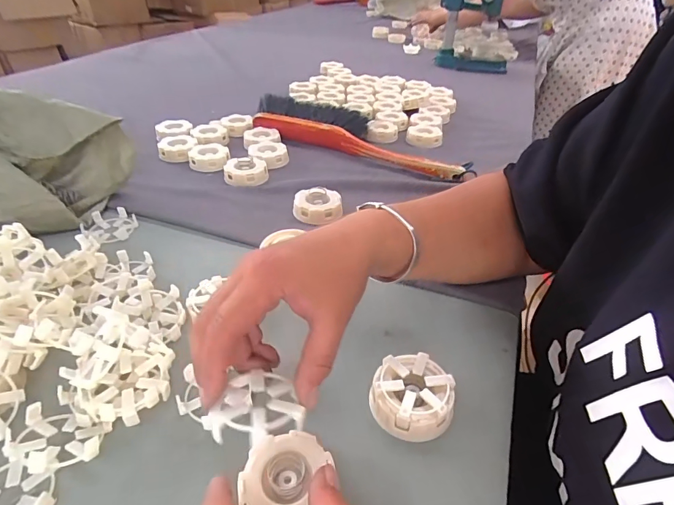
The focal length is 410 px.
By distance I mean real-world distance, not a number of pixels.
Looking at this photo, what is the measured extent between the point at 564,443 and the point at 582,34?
1222 millimetres

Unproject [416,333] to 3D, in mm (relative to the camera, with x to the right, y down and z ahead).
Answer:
(74, 75, 386)

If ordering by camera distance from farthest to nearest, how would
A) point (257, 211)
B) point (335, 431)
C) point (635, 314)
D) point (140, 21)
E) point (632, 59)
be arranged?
point (140, 21), point (632, 59), point (257, 211), point (335, 431), point (635, 314)

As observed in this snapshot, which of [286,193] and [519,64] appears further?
[519,64]

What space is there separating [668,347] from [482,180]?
0.226 metres

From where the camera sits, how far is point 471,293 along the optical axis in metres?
0.420

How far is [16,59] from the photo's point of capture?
6.147 ft

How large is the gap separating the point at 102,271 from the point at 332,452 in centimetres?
30.1

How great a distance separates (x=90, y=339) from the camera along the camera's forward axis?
32.0 cm

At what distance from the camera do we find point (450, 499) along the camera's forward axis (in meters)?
0.269

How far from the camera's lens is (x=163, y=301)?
392mm

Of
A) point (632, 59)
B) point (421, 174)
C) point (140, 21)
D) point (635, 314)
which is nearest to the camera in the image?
point (635, 314)

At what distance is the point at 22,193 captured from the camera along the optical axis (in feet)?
1.470

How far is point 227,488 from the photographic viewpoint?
9.20 inches

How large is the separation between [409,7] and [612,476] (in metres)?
1.825

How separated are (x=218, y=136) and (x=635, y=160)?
58.5 cm

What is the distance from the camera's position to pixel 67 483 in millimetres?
269

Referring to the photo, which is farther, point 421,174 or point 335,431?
point 421,174

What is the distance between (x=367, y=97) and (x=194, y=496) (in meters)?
0.775

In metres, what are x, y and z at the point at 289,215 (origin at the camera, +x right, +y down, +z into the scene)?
(-0.060, -0.048, 0.530)

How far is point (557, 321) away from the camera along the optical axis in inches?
14.17

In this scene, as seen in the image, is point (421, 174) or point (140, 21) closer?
point (421, 174)

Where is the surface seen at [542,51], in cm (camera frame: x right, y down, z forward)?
(80.8, -79.0, 162.9)
